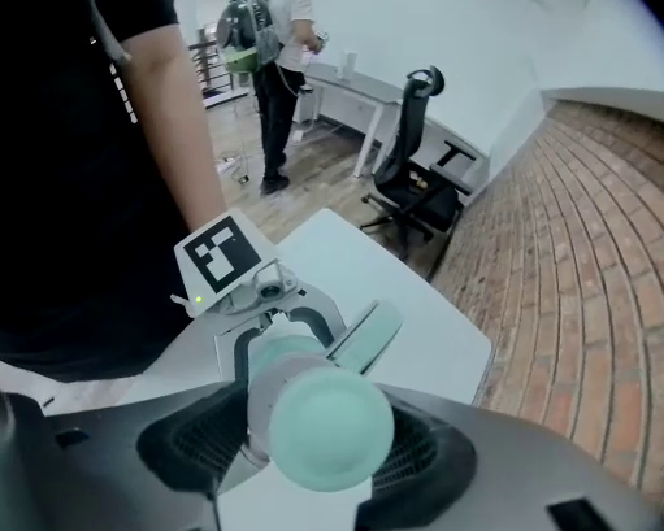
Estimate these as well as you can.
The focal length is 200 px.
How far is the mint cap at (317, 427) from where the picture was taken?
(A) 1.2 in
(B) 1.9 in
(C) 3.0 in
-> B
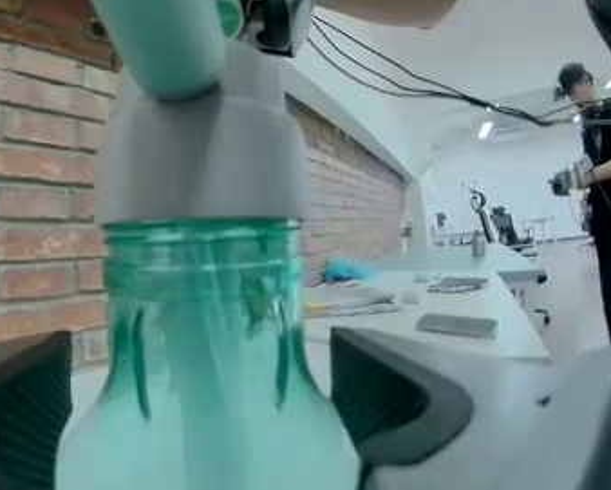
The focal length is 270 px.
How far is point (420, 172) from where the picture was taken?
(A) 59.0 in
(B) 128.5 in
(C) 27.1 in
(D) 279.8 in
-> B
